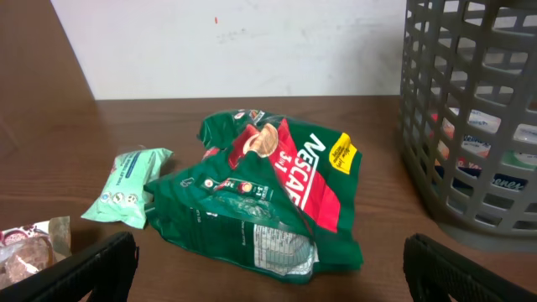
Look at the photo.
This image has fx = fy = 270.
Is it true that the mint packet near [122, 200] is anywhere but the left half of the image?
a: yes
b: no
b
As a diptych made by cutting this image in two, which panel omits the mint packet near [122, 200], left or right?
a: right
b: left
a
